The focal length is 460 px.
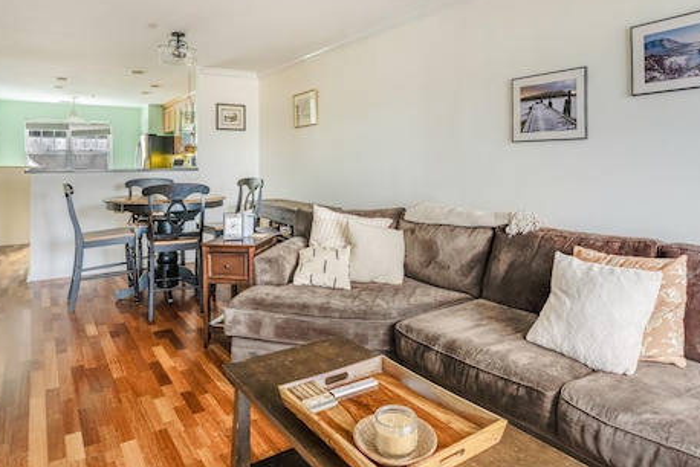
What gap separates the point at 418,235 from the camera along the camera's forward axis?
2890 millimetres

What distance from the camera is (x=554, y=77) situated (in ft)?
8.27

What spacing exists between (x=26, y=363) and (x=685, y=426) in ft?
10.3

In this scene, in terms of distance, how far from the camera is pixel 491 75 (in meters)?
2.86

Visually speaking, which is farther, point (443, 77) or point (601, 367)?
point (443, 77)

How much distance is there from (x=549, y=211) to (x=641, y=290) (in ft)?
3.24

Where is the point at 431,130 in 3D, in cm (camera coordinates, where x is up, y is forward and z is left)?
(74, 328, -58)

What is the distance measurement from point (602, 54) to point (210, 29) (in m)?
2.96

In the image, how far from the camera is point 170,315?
3627 mm

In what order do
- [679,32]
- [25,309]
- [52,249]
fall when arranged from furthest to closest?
[52,249] > [25,309] > [679,32]

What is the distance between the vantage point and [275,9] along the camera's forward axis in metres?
3.31

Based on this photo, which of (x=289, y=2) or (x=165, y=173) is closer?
(x=289, y=2)

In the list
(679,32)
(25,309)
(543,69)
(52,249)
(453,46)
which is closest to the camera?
(679,32)

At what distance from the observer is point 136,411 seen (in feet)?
7.27

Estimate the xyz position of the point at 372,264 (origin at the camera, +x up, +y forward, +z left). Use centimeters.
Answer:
(-18, 279, -13)

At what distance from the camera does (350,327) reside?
2.37 meters

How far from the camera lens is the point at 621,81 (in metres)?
2.26

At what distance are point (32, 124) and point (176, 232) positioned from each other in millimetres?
6461

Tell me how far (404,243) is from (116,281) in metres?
3.21

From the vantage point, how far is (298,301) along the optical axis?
2.48m

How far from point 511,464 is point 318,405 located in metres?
0.51

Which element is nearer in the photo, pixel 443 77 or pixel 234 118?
pixel 443 77

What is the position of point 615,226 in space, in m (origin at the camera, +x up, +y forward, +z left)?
(0.04, 2.34, -1.33)
